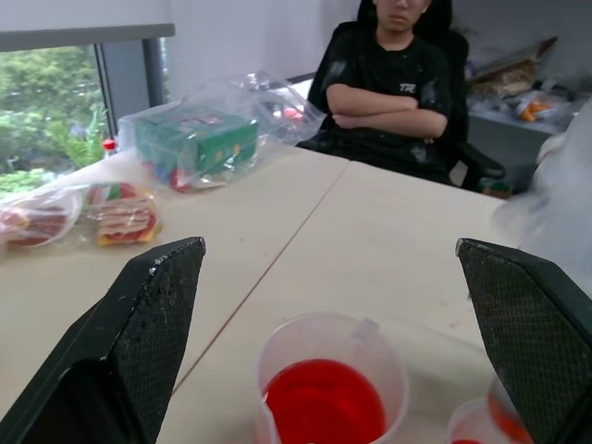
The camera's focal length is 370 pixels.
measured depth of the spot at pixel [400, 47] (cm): 111
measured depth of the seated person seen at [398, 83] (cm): 112
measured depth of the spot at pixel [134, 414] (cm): 6
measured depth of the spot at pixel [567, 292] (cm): 7
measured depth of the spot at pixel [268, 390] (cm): 25
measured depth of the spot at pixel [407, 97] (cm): 110
